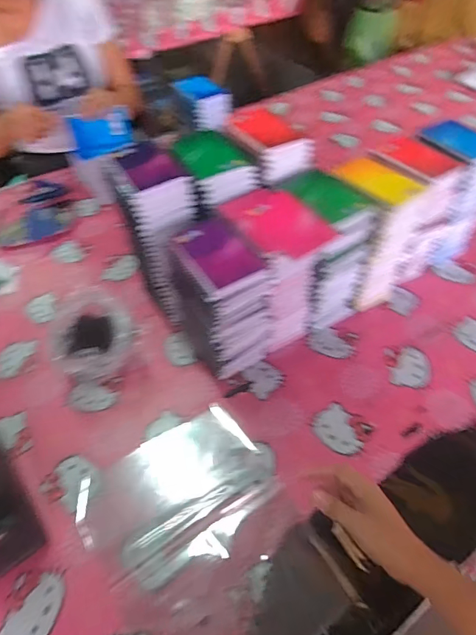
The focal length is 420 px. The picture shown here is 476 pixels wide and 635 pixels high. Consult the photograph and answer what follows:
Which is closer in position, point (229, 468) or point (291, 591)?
point (291, 591)

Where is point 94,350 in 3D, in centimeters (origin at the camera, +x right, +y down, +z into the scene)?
(-22.0, 5.1, 64.9)

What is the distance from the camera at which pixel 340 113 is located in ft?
4.44

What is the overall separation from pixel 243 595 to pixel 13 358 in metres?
0.56

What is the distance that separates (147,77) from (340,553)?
2.59 meters

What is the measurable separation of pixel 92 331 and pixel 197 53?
2309 mm

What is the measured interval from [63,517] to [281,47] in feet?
8.33

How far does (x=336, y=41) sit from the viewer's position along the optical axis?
2226mm

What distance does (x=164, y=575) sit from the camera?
53.9 cm

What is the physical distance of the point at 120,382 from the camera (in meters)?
0.72

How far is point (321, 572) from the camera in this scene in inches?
21.40

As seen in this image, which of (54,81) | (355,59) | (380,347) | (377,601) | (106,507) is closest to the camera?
(377,601)

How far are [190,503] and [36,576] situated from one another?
21.3 cm

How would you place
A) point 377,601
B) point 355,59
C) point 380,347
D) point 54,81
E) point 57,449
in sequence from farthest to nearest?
1. point 355,59
2. point 54,81
3. point 380,347
4. point 57,449
5. point 377,601

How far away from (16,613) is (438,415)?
0.64 m

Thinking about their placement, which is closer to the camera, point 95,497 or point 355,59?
point 95,497

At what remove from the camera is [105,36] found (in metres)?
1.13

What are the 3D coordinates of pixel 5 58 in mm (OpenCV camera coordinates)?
(-569, -631, 1031)

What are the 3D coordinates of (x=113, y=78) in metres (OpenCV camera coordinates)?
(-0.351, -0.674, 1.192)

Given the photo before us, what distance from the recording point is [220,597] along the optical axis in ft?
1.71

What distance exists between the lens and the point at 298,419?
66.8 centimetres

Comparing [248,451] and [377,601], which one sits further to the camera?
[248,451]

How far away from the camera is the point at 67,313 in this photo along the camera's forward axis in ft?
2.22
